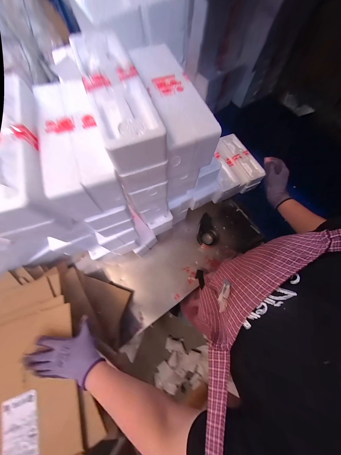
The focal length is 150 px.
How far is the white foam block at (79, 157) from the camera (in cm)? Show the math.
Edge pixels: (43, 84), (92, 215)
True size ~ 28.2 cm
Size in the image = sqrt((92 - 43)**2 + (215 - 84)**2) = 140 px
Depth = focal length * true size / size in the image = 150 * 28.2 / 140 = 30.2 cm
